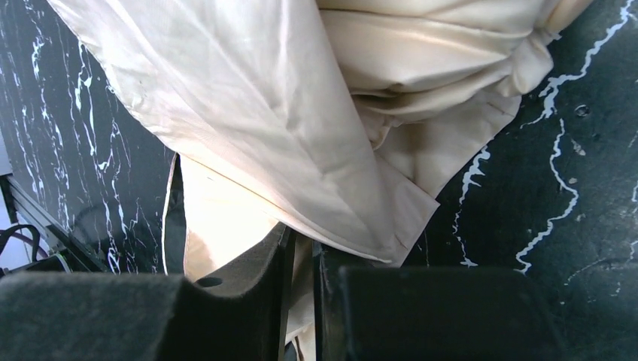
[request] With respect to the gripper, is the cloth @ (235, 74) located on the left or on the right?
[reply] left
